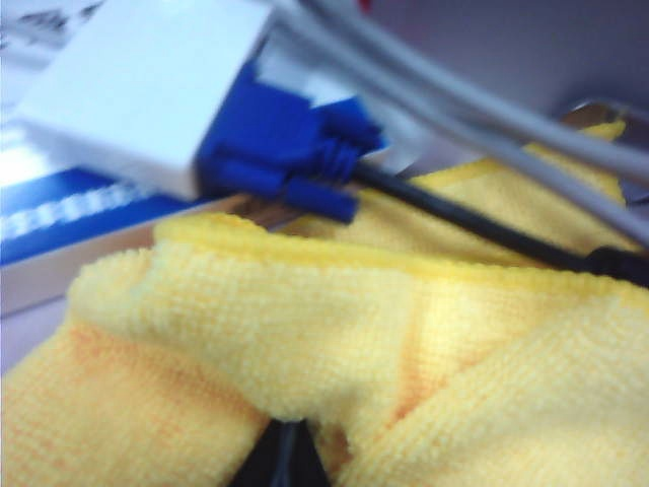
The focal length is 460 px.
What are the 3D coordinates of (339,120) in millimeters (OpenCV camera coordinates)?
(2, -30, 114)

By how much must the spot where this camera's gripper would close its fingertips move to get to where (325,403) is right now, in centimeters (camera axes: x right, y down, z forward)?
(0.8, -0.6, -0.6)

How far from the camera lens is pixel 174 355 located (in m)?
0.094

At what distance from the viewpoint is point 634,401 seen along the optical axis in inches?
3.43

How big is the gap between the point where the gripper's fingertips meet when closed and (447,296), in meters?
0.043

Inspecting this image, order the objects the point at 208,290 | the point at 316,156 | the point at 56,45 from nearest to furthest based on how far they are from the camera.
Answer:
the point at 208,290 → the point at 316,156 → the point at 56,45

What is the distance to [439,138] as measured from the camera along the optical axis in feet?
0.469

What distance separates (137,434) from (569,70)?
0.496 ft

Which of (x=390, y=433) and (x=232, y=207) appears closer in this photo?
(x=390, y=433)

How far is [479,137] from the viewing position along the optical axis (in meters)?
0.129

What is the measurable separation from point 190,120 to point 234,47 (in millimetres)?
26

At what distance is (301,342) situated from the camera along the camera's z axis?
91 mm

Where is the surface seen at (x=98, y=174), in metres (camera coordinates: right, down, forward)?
(-0.056, -0.016, 0.112)

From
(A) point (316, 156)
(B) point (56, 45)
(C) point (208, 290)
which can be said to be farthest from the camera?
(B) point (56, 45)

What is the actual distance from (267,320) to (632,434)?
0.072 metres

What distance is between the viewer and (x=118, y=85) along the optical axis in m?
0.107

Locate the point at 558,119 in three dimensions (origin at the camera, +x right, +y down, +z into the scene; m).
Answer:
(0.075, -0.040, 0.153)

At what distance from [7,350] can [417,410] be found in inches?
3.87

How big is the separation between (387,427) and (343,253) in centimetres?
3.5

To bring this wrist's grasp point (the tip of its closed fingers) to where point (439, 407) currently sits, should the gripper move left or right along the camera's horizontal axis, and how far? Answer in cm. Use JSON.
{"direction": "right", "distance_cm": 3.0}

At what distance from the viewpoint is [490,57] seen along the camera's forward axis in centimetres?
14.7

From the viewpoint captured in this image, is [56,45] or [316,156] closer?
[316,156]

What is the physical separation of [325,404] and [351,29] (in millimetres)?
107

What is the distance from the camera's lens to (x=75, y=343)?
0.099m

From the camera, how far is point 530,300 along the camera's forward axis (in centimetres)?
10.1

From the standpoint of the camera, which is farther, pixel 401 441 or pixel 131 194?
pixel 131 194
